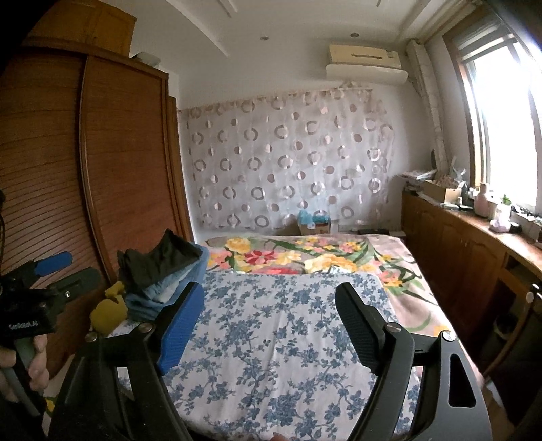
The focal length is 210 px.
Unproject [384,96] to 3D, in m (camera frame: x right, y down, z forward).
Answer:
(1.161, -1.393, 1.552)

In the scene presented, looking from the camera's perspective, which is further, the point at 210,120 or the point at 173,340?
the point at 210,120

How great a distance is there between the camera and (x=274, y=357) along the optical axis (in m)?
0.336

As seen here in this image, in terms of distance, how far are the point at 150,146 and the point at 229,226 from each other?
1382 millimetres

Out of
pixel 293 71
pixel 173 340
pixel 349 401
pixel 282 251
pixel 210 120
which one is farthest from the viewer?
pixel 210 120

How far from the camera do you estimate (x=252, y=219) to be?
2265 mm

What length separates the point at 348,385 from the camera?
0.832ft

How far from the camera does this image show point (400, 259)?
3.450 feet

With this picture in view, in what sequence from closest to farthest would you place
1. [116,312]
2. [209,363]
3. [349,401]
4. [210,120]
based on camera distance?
[349,401] → [209,363] → [116,312] → [210,120]

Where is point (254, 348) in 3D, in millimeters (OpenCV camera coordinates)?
(-30, 218, 359)

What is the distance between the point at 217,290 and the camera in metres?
0.562

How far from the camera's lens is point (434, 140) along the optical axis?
139.9 cm

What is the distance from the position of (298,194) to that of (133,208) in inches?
61.52

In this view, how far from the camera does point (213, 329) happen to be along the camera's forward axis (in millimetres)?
413

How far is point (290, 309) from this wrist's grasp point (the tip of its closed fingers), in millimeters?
360

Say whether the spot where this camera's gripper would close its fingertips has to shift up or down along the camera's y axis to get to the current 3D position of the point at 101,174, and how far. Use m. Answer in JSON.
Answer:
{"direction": "up", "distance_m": 0.321}

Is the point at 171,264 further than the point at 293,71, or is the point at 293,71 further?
the point at 293,71

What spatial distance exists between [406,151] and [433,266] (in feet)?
3.863

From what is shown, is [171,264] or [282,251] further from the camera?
[282,251]

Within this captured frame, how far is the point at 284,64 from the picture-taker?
1647mm

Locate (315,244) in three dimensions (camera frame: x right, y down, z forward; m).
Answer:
(0.305, 0.065, 1.384)

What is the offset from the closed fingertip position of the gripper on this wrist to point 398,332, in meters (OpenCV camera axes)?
(0.053, 0.005, -0.060)

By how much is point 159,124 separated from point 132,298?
120.4cm

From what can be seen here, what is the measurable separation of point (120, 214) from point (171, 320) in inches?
42.34

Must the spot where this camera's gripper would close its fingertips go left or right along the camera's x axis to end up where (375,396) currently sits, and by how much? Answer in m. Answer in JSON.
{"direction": "right", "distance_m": 0.032}

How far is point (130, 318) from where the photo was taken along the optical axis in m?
0.430

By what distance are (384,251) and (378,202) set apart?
0.949m
